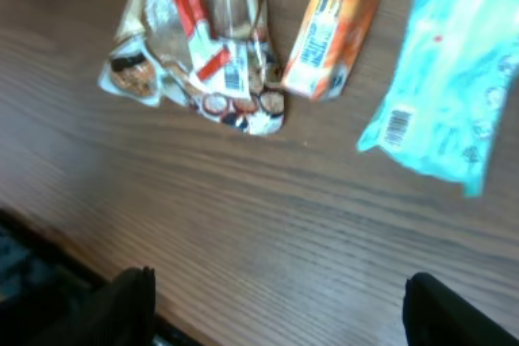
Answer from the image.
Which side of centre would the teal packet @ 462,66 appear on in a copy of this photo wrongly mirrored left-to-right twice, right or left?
Right
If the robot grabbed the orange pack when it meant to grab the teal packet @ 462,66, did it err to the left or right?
Left
